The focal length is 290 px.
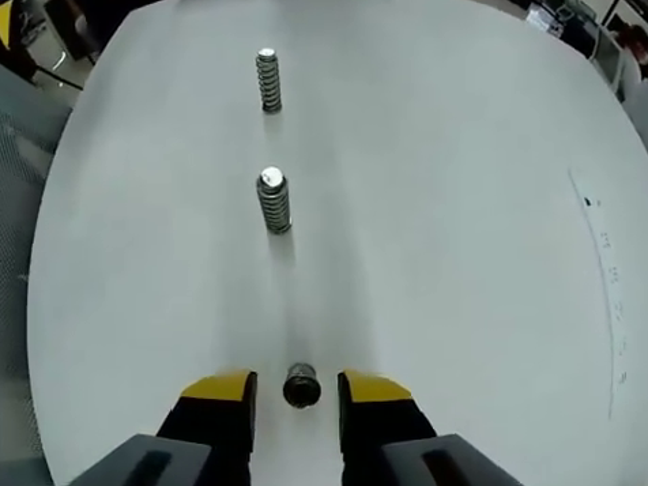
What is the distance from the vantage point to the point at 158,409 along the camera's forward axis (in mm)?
140

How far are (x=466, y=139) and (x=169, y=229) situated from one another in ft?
0.848

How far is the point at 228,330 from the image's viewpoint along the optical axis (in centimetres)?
16.3

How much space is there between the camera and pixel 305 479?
0.135 metres

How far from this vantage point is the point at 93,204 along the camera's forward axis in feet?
0.594

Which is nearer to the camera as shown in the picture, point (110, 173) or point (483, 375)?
point (483, 375)

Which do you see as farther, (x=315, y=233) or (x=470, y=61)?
(x=470, y=61)

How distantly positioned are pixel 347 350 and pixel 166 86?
0.288 meters

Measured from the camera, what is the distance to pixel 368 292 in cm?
17.8

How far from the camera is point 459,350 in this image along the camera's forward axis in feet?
0.559

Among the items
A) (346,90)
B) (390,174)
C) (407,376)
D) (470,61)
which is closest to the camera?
(407,376)

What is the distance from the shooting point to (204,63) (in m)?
0.241

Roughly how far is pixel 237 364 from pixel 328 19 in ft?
1.251

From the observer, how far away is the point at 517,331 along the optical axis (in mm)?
177

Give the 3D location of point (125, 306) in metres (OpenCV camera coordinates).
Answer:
(-0.134, 0.044, 0.159)

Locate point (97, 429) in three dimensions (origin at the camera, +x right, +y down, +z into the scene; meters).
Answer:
(-0.159, 0.136, 0.125)

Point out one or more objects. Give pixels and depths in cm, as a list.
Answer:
- white table [458,189]: 21.0 cm
- spring [277,208]: 15.4 cm

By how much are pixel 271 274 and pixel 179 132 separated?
0.481ft
